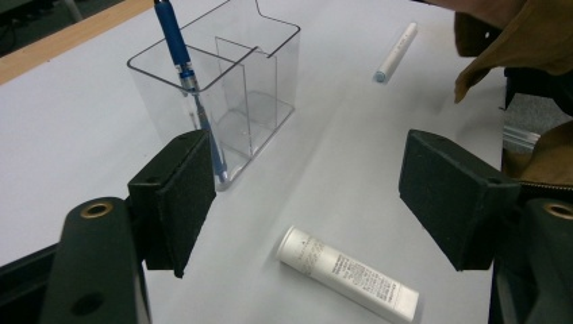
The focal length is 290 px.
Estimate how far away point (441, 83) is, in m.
0.345
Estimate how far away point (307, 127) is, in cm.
29.3
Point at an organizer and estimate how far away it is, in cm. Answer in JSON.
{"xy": [260, 54], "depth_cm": 19.9}
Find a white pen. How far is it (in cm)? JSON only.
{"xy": [387, 69], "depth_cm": 34.3}
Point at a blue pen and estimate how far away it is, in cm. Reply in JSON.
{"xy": [188, 80], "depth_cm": 20.6}
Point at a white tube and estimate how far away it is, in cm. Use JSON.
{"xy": [375, 290], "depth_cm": 17.6}
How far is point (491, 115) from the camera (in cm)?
31.1
